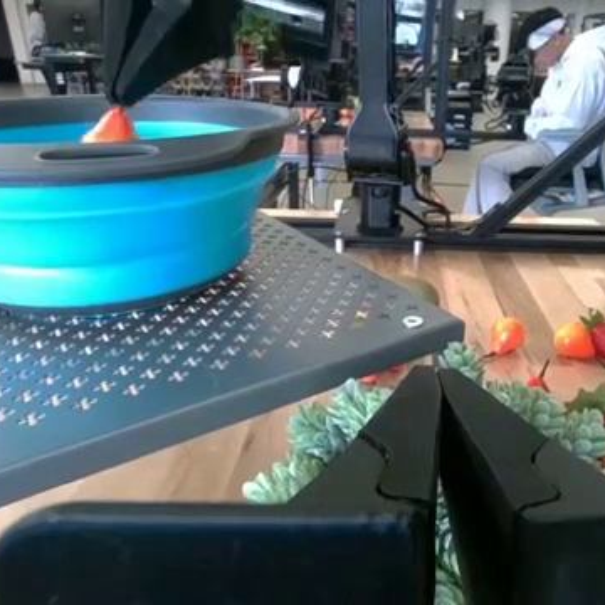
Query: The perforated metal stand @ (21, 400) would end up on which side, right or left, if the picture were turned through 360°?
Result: left
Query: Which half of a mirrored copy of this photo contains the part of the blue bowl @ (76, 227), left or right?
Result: right
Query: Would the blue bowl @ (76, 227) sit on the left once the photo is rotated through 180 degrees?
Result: no
